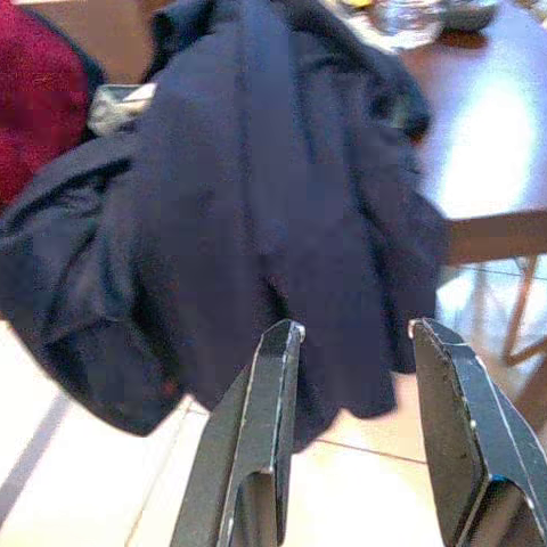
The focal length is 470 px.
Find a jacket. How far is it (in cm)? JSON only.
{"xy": [258, 202], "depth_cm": 27.3}
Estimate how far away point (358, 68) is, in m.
0.362
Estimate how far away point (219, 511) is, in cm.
6.2
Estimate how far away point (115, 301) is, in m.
0.297
